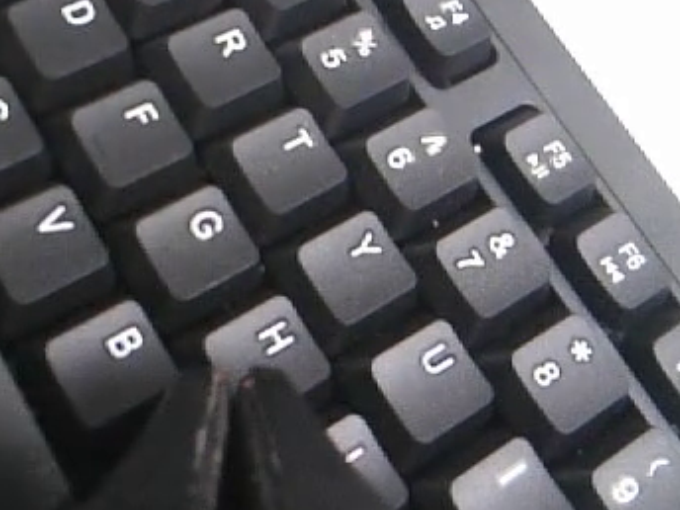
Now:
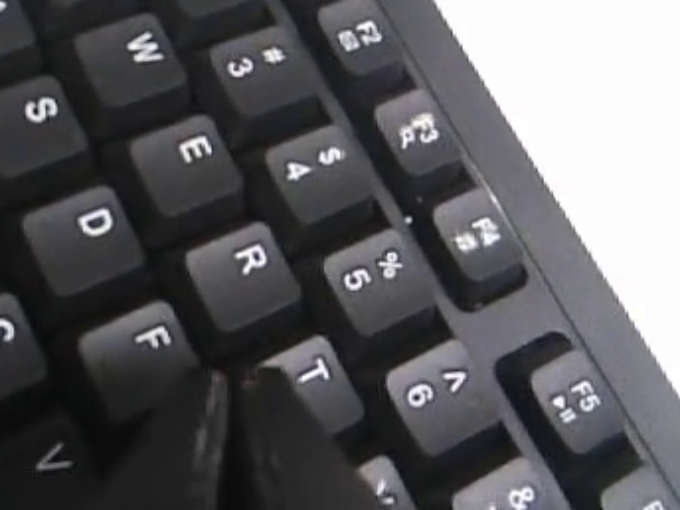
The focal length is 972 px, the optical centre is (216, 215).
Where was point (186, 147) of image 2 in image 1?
out of view
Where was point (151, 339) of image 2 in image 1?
[139, 114]
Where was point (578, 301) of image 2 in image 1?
[547, 75]
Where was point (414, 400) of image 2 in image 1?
[394, 163]
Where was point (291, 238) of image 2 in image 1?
[268, 24]
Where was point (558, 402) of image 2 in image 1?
[531, 159]
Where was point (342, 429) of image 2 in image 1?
[327, 190]
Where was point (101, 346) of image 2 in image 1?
[92, 122]
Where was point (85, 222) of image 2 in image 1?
[69, 12]
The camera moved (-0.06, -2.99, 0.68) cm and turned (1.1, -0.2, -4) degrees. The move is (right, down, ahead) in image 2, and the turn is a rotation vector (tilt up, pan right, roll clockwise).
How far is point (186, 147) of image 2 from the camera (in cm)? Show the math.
Match in image 1: out of view, so can't triangulate
Depth by eye ≈ 14.7 cm
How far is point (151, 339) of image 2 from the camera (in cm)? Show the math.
Match in image 1: (139, 114)
Lens distortion: small
With the camera's turn undone = (139, 114) rotated by (-1.1, 0.2, 4) degrees = (149, 128)
Parallax in y = 128 − 339 = -211 px
Pixels from centre = 128 − 215 = -87 px
Depth = (focal length × move down − pixels from centre × move ahead) ÷ parallax = (972 × (-2.99) − (-87) × 0.68) ÷ (-211) = (-2906.28 − (-59.16)) ÷ (-211) = -2847.12 ÷ (-211) = 13.5 cm
